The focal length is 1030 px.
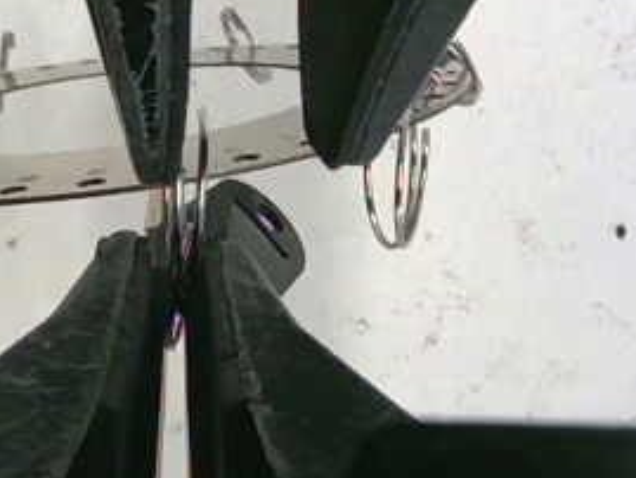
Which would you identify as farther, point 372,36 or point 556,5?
point 556,5

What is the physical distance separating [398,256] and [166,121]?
336 mm

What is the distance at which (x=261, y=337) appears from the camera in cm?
10.2

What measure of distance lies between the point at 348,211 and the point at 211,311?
0.310m

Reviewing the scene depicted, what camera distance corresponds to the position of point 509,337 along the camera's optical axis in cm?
47.4

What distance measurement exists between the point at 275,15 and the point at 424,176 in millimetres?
95

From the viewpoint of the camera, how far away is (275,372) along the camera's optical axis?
0.092 meters

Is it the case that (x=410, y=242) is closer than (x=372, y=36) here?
No

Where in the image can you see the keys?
[256,230]

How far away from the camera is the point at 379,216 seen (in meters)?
0.430

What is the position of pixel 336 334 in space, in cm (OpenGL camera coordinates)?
(0.7, -3.9, -44.2)

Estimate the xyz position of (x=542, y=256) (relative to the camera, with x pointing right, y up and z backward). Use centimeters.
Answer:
(9.6, -0.6, -46.6)

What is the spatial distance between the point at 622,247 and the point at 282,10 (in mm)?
198

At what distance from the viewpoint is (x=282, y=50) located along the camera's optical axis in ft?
1.264

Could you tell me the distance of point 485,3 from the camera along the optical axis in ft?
1.361

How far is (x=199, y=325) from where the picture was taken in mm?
121

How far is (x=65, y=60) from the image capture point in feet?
1.180
